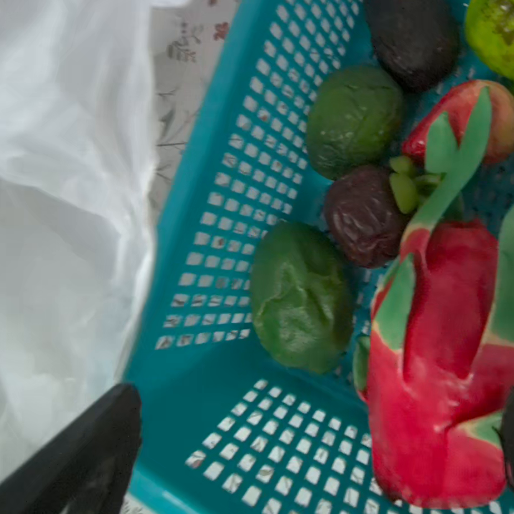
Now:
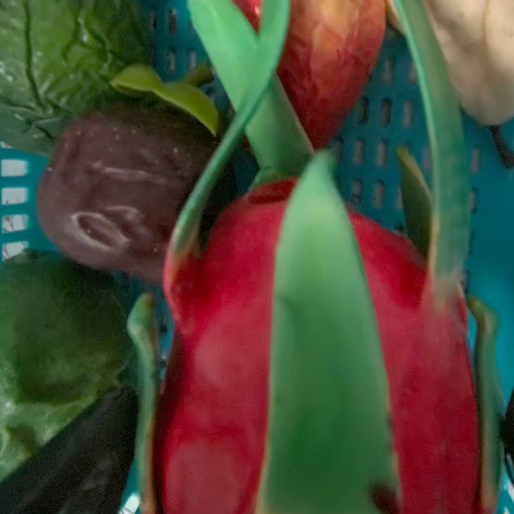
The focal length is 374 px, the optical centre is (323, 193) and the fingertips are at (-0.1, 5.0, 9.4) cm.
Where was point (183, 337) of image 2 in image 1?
[425, 269]
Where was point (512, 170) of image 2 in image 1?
out of view
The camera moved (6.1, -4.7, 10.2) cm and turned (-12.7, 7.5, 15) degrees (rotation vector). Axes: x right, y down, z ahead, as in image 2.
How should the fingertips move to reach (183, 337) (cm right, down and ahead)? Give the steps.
In image 1: (425, 269)
Lens distortion: small
Without the rotation = (425, 269) rotated by (12.7, -7.5, -15) degrees = (378, 164)
Shift in x = 378 − 183 = 195 px
Pixels from centre = 378 − 323 = 55 px
Depth = (focal length × move right − pixels from centre × move ahead) ÷ shift = (374 × 6.1 − 55 × 10.2) ÷ 195 = (2281.4 − 561) ÷ 195 = 1720.4 ÷ 195 = 8.8 cm
Right of the camera ≈ -3.3 cm
Down from the camera ≈ 3.2 cm
Offset = (right, down, depth) − fingertips = (-3.3, 3.2, 8.8) − (-0.1, 5.0, 9.4) = (-3.2, -1.8, -0.6) cm
If I closed now, would that point be between the fingertips? no
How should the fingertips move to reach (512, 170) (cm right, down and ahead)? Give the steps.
In image 1: out of view, so can't triangulate
Estimated depth ≈ 14.1 cm
Right of the camera = (x − centre x) × depth ÷ focal length = (512 − 323) × 14.1 ÷ 374 = 7.1 cm
Down from the camera = (y − centre y) × depth ÷ focal length = (170 − 193) × 14.1 ÷ 374 = -0.9 cm
Offset = (right, down, depth) − fingertips = (7.1, -0.9, 14.1) − (-0.1, 5.0, 9.4) = (7.2, -5.9, 4.7) cm
If I closed now, would that point be between the fingertips? no
